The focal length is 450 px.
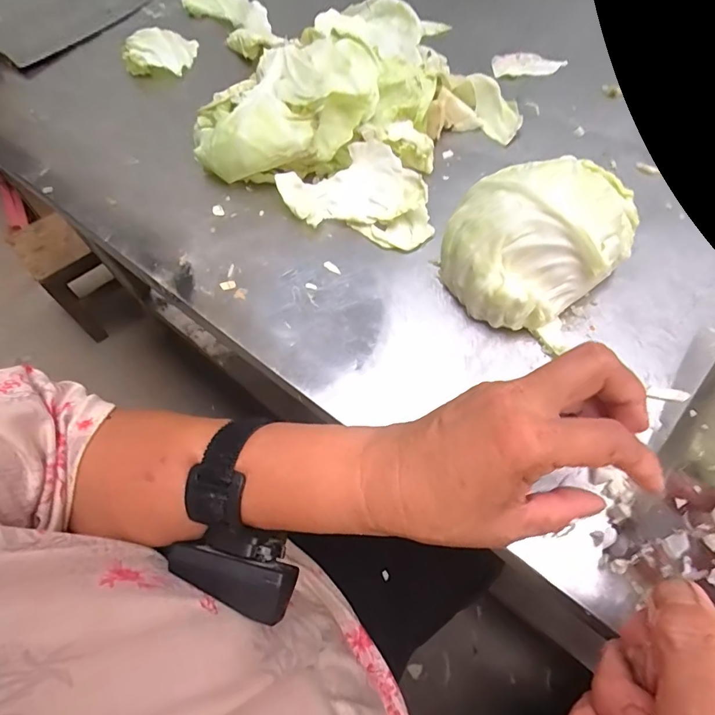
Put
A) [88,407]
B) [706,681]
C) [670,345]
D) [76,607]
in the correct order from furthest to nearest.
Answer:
[670,345]
[88,407]
[76,607]
[706,681]

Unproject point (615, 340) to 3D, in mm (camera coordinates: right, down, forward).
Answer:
(174, -12, 303)

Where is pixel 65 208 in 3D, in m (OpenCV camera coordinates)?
(-0.244, -0.125, 0.377)

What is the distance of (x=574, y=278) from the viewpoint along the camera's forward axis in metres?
0.279

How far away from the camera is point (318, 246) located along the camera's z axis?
34.8cm

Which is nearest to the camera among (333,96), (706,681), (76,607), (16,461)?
(706,681)

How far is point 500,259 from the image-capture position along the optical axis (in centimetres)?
28.2

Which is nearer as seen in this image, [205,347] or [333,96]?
[333,96]

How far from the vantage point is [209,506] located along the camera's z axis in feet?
0.768

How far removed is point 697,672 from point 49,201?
520 millimetres

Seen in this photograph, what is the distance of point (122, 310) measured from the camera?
46.68 inches

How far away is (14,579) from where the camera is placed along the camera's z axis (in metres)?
0.184

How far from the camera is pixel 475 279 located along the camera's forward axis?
0.289 m

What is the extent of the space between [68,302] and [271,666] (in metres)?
1.162

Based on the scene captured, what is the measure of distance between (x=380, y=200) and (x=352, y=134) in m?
0.066

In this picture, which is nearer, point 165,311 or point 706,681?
point 706,681

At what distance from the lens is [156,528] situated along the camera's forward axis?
10.18 inches

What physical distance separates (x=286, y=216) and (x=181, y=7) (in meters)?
0.415

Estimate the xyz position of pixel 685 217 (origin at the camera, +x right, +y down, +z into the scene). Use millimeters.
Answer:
(260, -111, 357)

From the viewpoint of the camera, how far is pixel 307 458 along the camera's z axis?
0.766 feet

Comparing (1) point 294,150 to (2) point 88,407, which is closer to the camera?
(2) point 88,407

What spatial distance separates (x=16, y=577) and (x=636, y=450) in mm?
268

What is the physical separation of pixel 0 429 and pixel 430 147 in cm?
36.0
